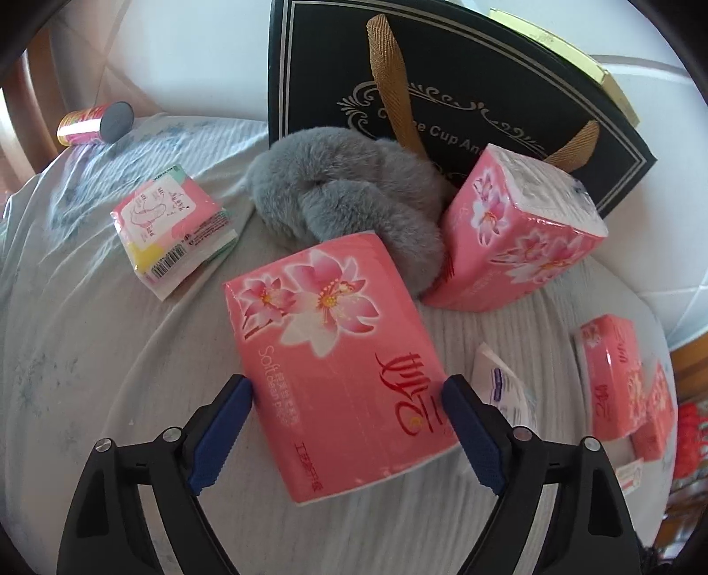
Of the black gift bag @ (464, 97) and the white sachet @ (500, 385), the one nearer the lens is the black gift bag.
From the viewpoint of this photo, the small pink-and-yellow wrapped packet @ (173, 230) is 14 cm away.
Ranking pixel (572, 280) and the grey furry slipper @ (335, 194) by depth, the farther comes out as pixel (572, 280).
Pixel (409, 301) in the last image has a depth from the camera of 13 cm.
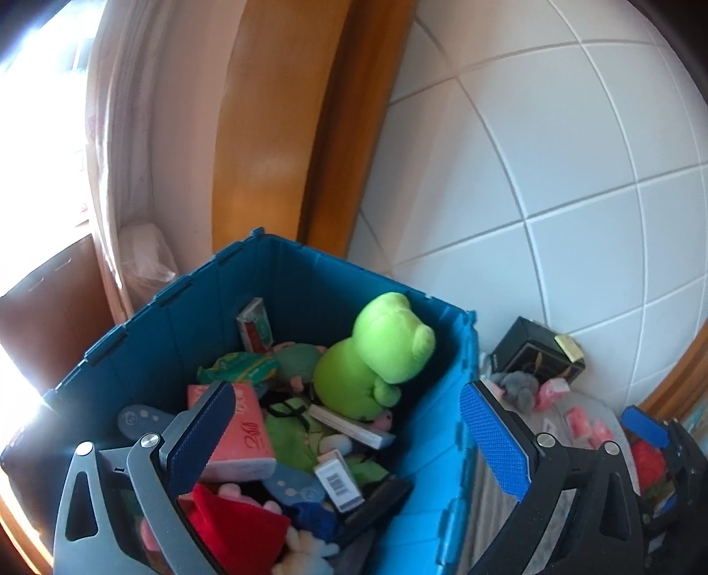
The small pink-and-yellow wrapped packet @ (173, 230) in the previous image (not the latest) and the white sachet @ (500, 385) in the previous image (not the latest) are 24 cm apart.
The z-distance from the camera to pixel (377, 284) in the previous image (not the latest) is 13 cm.
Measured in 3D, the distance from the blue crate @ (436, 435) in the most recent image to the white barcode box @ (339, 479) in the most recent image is 13 cm.
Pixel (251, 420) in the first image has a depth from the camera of 15 cm.
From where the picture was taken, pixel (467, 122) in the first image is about 13 cm away.
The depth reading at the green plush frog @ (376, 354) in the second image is 37 cm.
